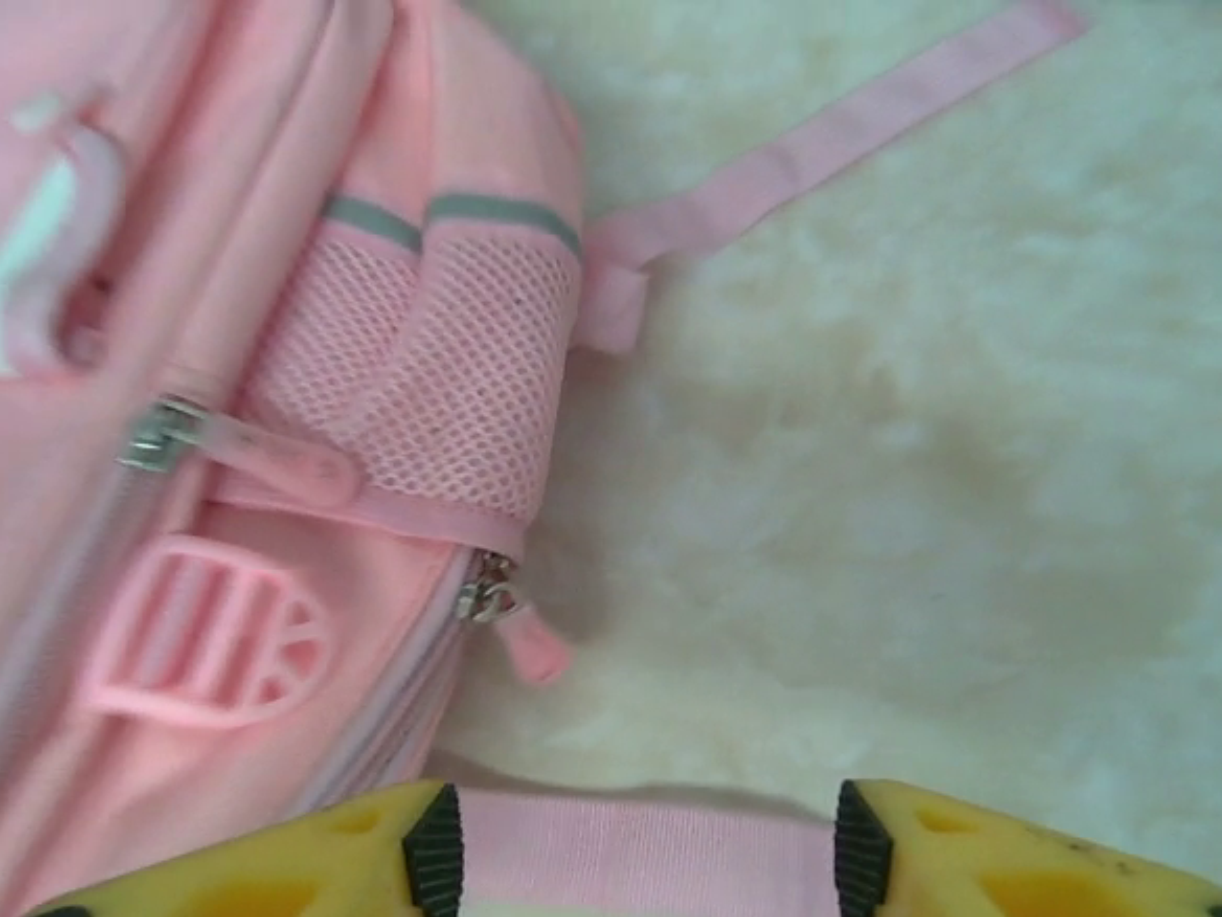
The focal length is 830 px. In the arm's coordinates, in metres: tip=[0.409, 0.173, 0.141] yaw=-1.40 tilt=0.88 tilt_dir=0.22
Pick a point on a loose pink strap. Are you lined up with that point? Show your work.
Loose pink strap: pixel (645, 861)
Where the gripper would land if lowered straight down: (679, 860)
Offset right in the image: about -0.008 m
Offset up in the image: about -0.001 m
Image right, in the arm's axes = (cos(yaw), sin(yaw)) = (cos(-1.40), sin(-1.40)) = (0.170, -0.985)
Image up, in the arm's axes = (-sin(yaw), cos(yaw)) = (0.985, 0.170)
Move = offset right * image right + offset up * image up = -0.008 * (0.170, -0.985) + (-0.001) * (0.985, 0.170) = (-0.002, 0.008) m
Target = tip + move = (0.409, 0.173) + (-0.002, 0.008) = (0.407, 0.181) m
Distance to move = sqrt((-0.002)^2 + 0.008^2) = 0.008 m
Lined up (within 0.02 m)? 0.008 < 0.02, so yes
